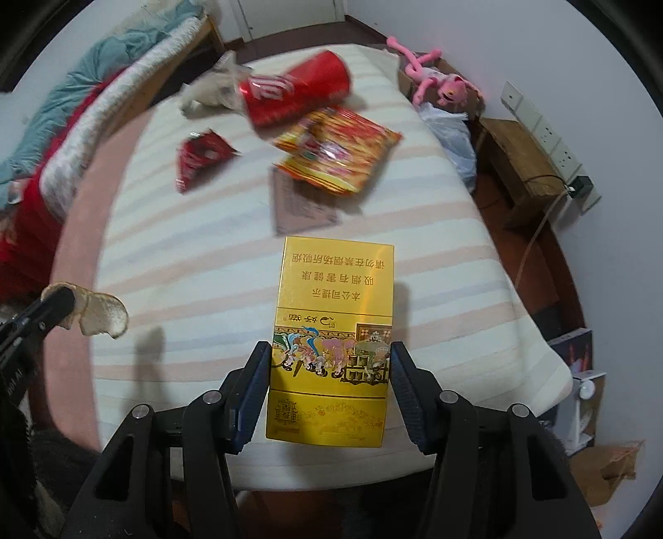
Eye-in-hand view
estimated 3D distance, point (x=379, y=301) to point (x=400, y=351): 25 millimeters
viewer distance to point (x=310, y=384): 107 millimeters
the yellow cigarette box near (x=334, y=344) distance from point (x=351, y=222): 102 millimeters
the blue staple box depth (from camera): not in this picture
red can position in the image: (x=296, y=93)
